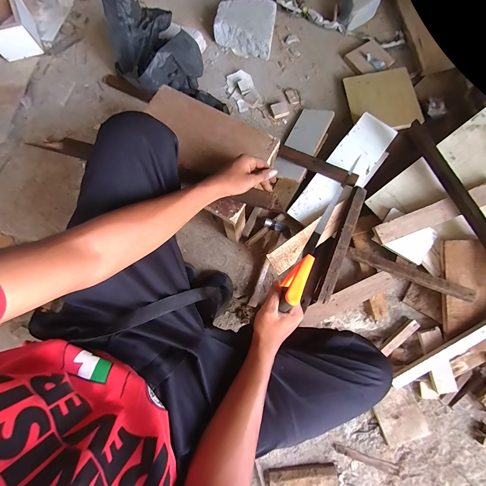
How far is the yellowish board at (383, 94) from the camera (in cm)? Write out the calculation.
Endpoints: (349, 108), (416, 94)
Real size ≈ 21.9 cm
Size in pixels = √((416 − 349)² + (108 − 94)²) = 68 px
Focal length ≈ 250 px
Depth = focal length × real size ÷ size in pixels = 250 × 21.9 ÷ 68 = 80.5 cm
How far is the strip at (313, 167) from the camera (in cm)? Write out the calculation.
Endpoints: (279, 150), (356, 182)
Real size ≈ 24.1 cm
Size in pixels = √((356 − 279)² + (182 − 150)²) = 83 px
Depth = focal length × real size ÷ size in pixels = 250 × 24.1 ÷ 83 = 72.6 cm
